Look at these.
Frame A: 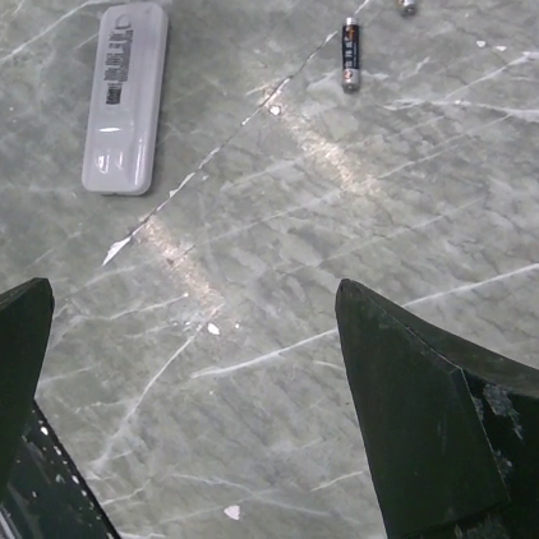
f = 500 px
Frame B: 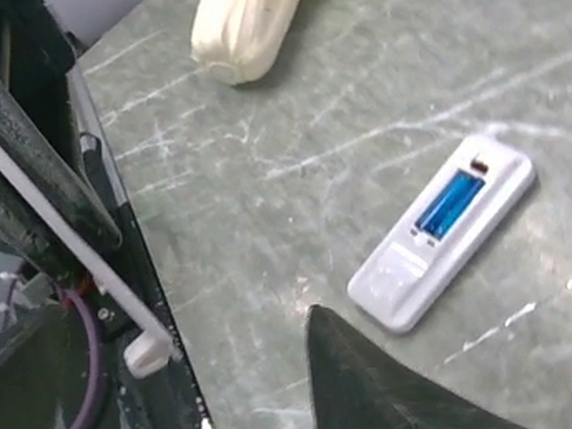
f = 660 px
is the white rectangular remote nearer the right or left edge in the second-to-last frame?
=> left
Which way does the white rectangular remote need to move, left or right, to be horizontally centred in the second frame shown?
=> left
